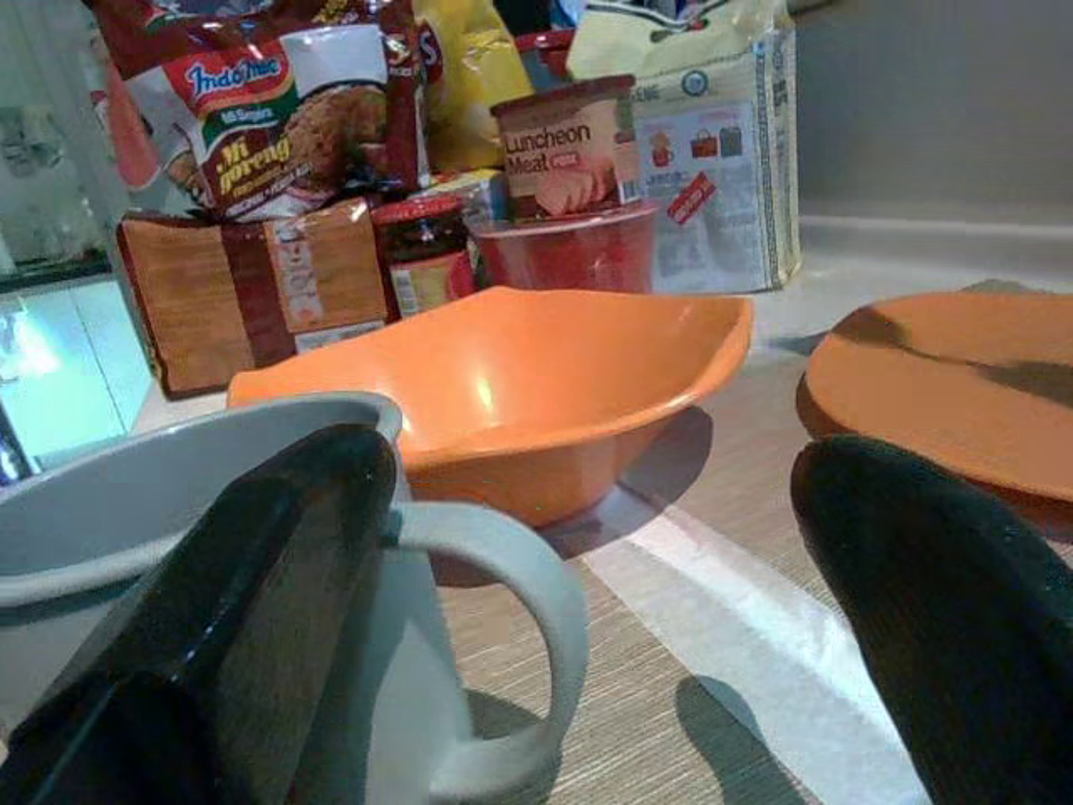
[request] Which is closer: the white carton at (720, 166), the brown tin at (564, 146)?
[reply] the brown tin
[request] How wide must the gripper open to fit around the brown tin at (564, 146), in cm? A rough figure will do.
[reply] about 9 centimetres
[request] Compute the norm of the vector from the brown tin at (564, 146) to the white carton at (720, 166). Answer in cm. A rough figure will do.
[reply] about 13 centimetres
